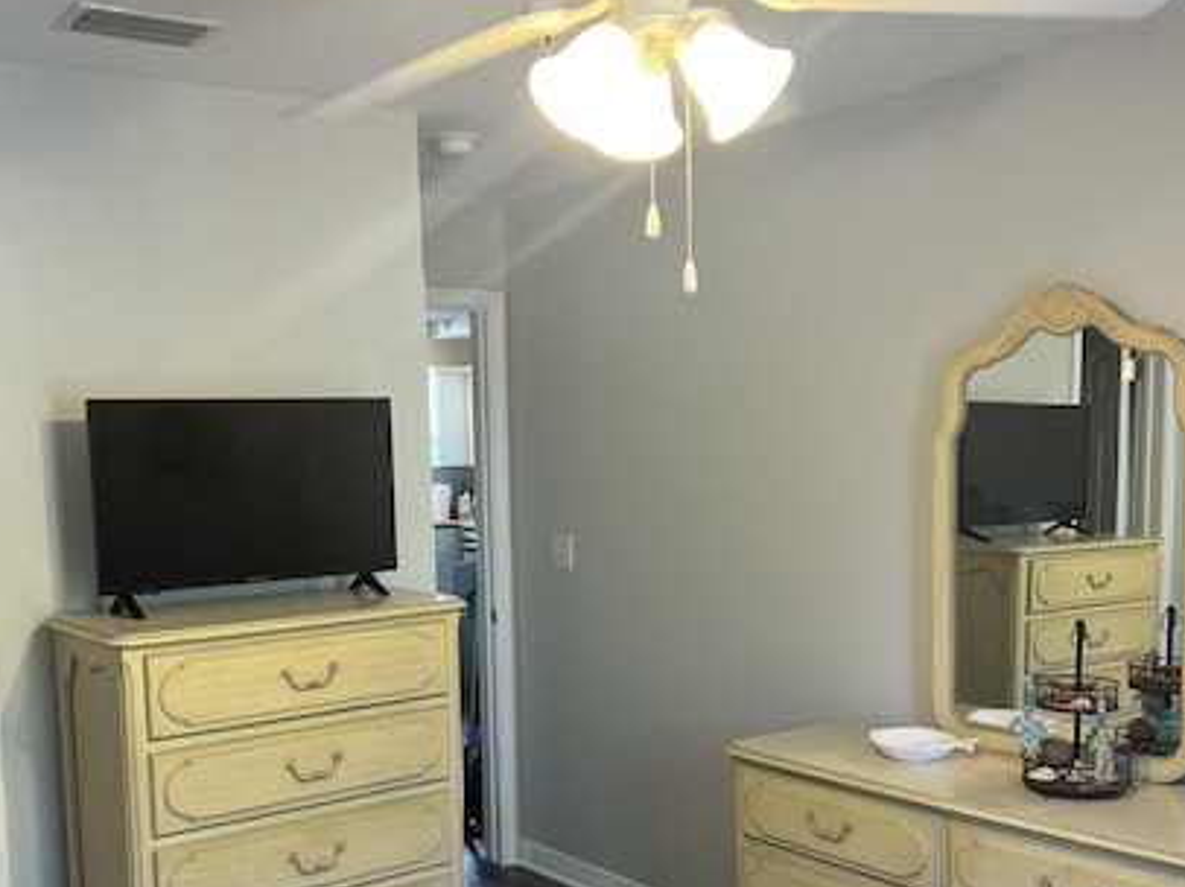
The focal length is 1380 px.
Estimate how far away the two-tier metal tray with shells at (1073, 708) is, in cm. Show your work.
Edges: (1077, 620), (1097, 799)
True size ≈ 38.2 cm
Size in the image = sqrt((1097 - 1077)^2 + (799 - 620)^2) = 180 px
Distance = focal length * true size / size in the image = 1380 * 38.2 / 180 = 292.9 cm
